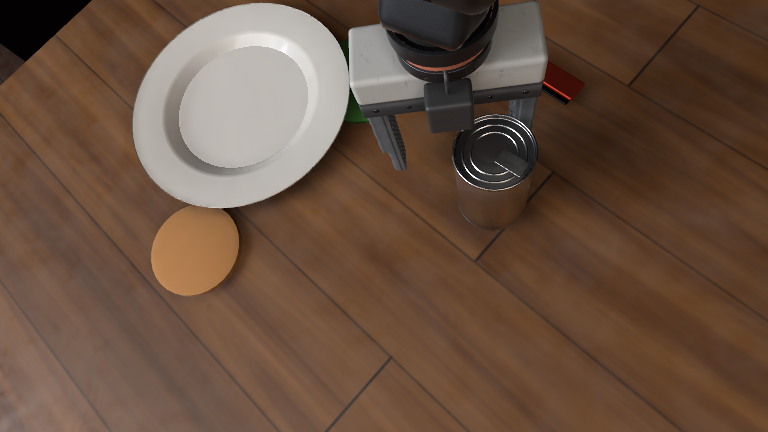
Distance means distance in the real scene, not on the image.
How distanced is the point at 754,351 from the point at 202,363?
498 millimetres

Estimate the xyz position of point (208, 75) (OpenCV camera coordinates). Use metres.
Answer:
(-0.209, -0.168, 0.623)

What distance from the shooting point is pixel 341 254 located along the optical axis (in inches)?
20.82

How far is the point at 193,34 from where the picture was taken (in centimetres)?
63.1

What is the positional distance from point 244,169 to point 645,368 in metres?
0.435

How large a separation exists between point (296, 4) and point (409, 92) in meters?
0.354

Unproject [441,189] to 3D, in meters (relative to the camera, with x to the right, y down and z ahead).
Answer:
(0.059, -0.027, 0.532)

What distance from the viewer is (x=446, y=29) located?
0.286m

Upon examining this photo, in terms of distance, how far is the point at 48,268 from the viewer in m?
0.584

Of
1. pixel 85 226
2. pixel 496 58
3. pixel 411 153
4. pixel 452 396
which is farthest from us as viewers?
pixel 85 226

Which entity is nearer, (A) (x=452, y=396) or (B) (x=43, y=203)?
(A) (x=452, y=396)

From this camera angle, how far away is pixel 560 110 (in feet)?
1.758

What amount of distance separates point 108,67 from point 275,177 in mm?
298

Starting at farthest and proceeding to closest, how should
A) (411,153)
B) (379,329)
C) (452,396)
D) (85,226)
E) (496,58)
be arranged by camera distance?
(85,226) > (411,153) > (379,329) > (452,396) > (496,58)

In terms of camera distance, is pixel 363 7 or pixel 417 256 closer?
pixel 417 256

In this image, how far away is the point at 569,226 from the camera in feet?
1.632

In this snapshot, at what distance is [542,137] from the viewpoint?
1.739 feet

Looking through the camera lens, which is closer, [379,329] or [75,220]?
[379,329]

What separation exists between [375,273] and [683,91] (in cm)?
35.5

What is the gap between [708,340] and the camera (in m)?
0.446

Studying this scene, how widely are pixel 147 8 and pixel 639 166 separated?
624 mm

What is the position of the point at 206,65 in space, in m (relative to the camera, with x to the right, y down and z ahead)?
(-0.213, -0.181, 0.627)

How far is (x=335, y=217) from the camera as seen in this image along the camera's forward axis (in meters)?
0.543
